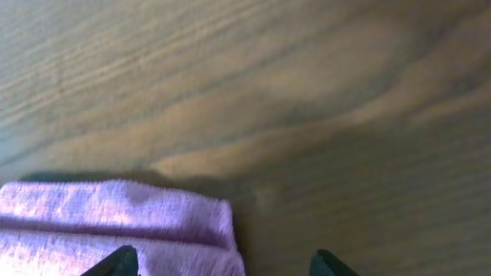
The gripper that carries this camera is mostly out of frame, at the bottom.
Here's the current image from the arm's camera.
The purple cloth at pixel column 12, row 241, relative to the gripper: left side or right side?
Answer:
left
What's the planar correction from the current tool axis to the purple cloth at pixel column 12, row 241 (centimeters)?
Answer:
left 9.5, down 2.0
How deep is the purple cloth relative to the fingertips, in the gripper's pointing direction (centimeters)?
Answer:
3.8
